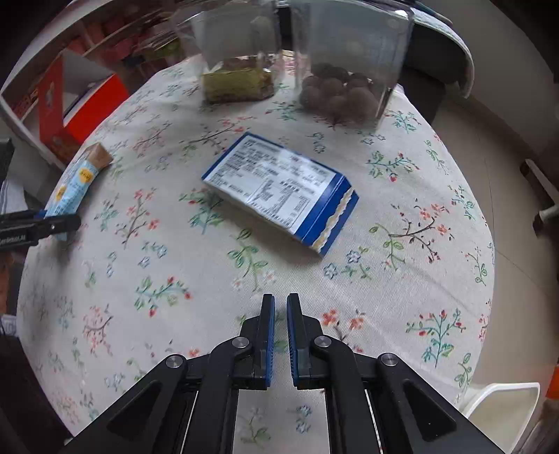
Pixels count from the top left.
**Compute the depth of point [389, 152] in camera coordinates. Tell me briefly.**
15.9 centimeters from the camera.

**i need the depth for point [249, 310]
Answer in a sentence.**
It's about 12.7 centimeters away.

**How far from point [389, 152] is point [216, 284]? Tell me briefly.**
Best guess: 17.6 centimeters.

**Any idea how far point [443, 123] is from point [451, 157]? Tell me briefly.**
About 67.3 centimeters apart.

